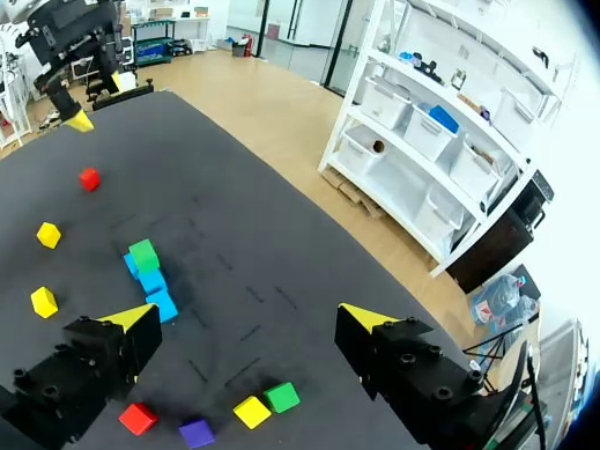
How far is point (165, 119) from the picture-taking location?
0.54 meters

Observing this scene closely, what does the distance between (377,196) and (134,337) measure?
1.57 metres

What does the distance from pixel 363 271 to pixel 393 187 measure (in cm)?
135.1

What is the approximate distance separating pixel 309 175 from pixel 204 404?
160.3 centimetres

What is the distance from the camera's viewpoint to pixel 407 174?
177.8 centimetres

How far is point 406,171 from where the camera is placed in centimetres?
180.3

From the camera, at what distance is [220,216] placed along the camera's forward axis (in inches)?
15.61

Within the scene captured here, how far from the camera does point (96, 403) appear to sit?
1.44 inches

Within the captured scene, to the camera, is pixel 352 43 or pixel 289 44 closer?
pixel 352 43

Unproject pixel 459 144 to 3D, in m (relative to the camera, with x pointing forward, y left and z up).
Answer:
(1.233, -1.023, 0.487)

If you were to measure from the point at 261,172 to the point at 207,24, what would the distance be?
3.85m

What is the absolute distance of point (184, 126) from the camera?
20.97 inches

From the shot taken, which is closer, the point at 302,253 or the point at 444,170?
the point at 302,253

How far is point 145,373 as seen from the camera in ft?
0.70

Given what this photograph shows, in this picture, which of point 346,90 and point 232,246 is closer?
point 232,246

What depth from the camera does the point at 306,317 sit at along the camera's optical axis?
0.33 meters

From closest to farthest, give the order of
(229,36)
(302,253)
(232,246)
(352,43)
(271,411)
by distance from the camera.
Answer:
(271,411) → (232,246) → (302,253) → (352,43) → (229,36)

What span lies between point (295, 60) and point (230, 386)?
12.858 ft

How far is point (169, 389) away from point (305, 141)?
198.9 cm

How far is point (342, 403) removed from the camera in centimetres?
26.6

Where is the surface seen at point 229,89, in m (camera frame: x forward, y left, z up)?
(2.284, 0.712, 1.478)

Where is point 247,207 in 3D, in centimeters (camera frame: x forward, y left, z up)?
(42.6, 9.2, 3.1)

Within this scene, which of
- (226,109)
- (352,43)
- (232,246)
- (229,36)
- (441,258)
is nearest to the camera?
(232,246)
